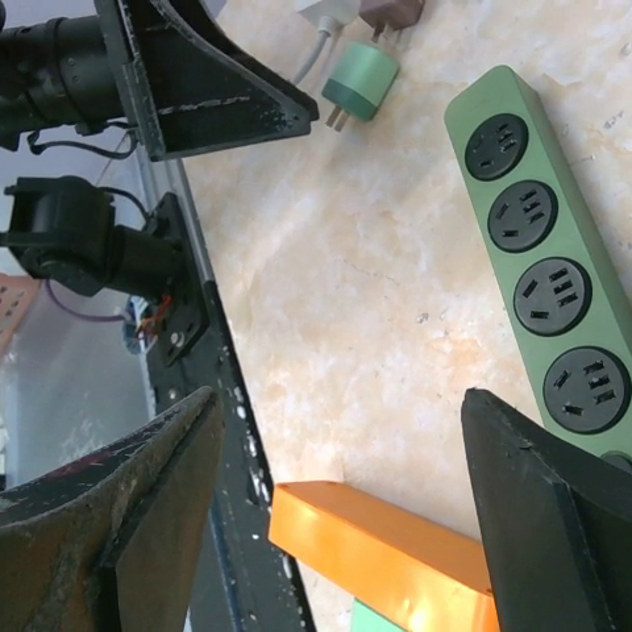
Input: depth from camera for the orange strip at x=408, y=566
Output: 24.5 cm.
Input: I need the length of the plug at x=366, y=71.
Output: 6.3 cm.
